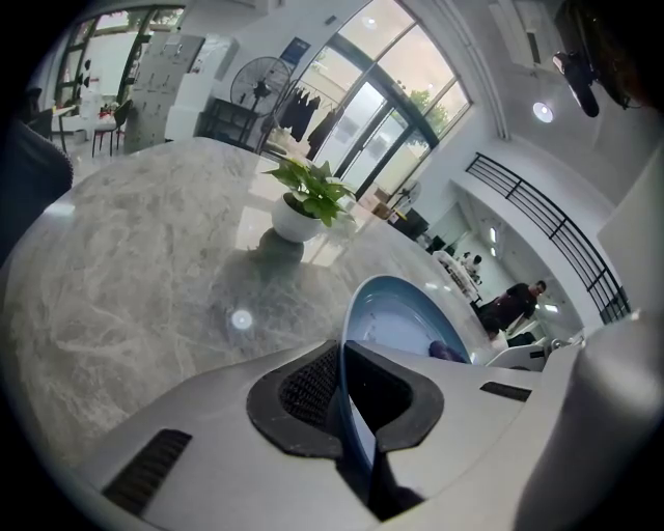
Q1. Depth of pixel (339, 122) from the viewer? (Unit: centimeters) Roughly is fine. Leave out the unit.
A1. 248

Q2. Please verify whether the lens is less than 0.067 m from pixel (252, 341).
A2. no

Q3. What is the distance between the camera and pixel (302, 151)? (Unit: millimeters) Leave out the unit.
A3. 2810

